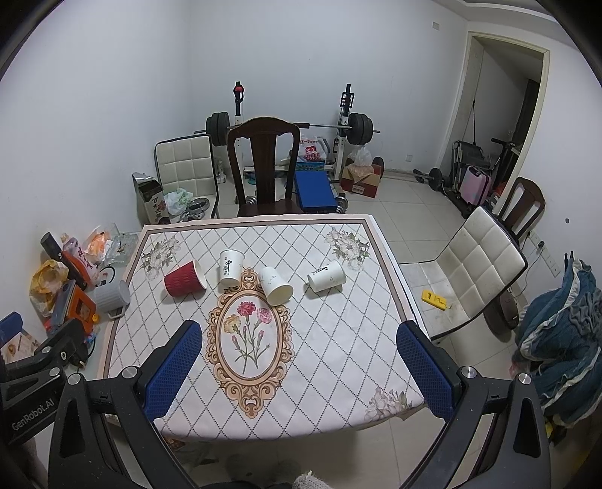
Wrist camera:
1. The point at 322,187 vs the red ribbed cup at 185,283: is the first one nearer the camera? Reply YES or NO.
NO
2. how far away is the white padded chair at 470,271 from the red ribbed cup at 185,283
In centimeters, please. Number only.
117
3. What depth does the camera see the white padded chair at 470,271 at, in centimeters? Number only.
89
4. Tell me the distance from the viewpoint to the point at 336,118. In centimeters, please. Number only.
211
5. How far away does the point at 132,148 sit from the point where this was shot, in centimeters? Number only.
93
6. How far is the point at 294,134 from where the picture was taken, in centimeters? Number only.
121
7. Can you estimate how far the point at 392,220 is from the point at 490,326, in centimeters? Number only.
133
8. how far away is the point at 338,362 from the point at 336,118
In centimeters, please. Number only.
235
